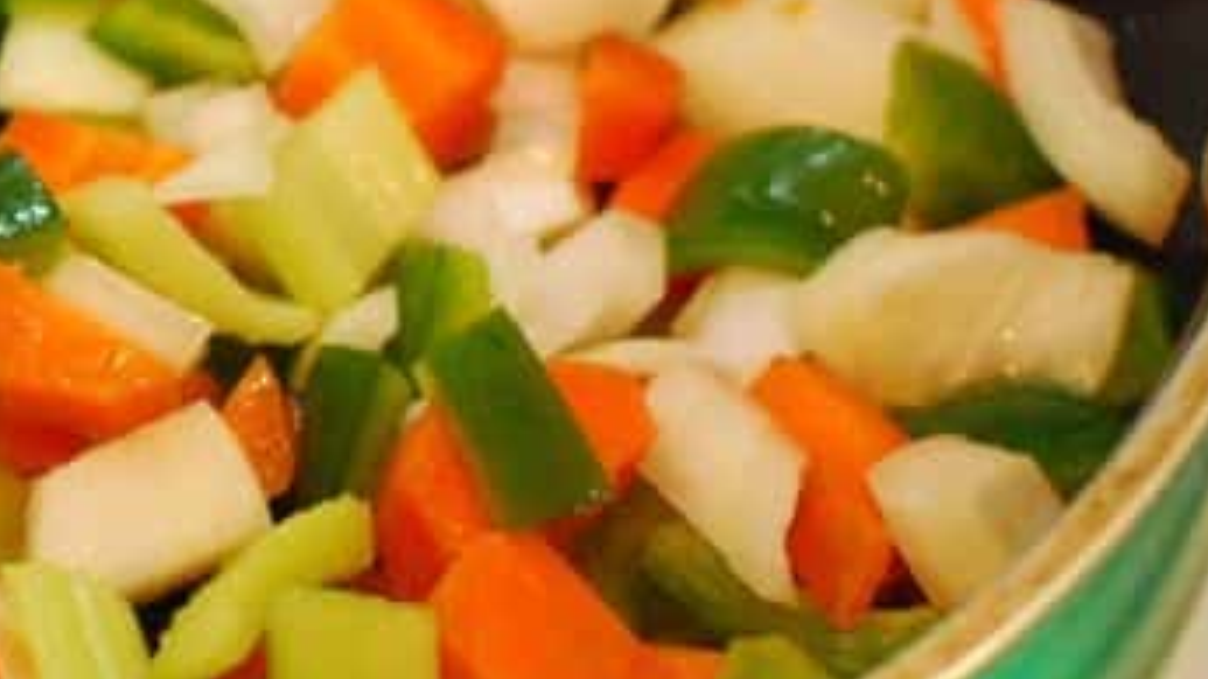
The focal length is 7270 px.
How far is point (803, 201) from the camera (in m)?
0.613
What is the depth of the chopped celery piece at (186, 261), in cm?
60.3
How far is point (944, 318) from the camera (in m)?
0.602
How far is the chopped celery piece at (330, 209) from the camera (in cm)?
61.2
